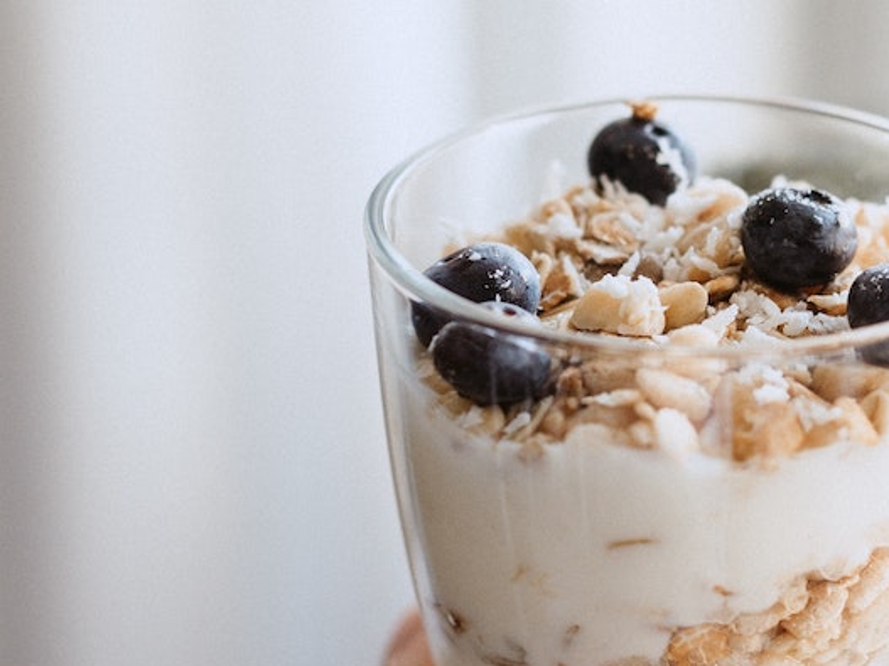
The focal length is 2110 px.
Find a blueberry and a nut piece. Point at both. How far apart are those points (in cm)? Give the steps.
Blueberry: at (479, 282), depth ≈ 26.9 cm
Nut piece: at (619, 307), depth ≈ 26.7 cm
Offset across the image ≈ 1.8 cm
Depth offset = 26.9 - 26.7 = 0.2 cm
Total distance = √(offset across the image² + depth offset²) = √(1.8² + 0.2²) = 1.8 cm
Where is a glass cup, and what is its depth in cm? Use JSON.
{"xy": [697, 488], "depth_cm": 25.4}
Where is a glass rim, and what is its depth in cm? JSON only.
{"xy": [724, 351], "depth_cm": 24.9}
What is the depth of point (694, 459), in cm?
25.3
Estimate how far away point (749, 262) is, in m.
0.285
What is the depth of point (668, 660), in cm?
26.4
